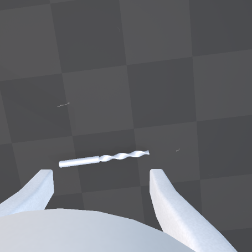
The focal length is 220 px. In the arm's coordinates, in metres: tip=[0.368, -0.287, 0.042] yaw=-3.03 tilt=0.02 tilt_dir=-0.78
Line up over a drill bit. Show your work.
Drill bit: pixel (100, 158)
Where the gripper would land: (105, 163)
Offset right in the image ≈ -0.003 m
Offset up in the image ≈ 0.004 m
Image right, in the arm's axes = (cos(yaw), sin(yaw)) = (cos(-3.03), sin(-3.03)) = (-0.994, -0.111)
Image up, in the arm's axes = (-sin(yaw), cos(yaw)) = (0.111, -0.994)
Move = offset right × image right + offset up × image up = -0.003 × (-0.994, -0.111) + 0.004 × (0.111, -0.994) = (0.003, -0.004) m
New position = tip + move = (0.368, -0.287) + (0.003, -0.004) = (0.371, -0.291) m
Length of the move = √(0.003² + (-0.004)²) = 0.005 m
Lined up before moving (within 0.02 m)? 0.005 < 0.02, so yes
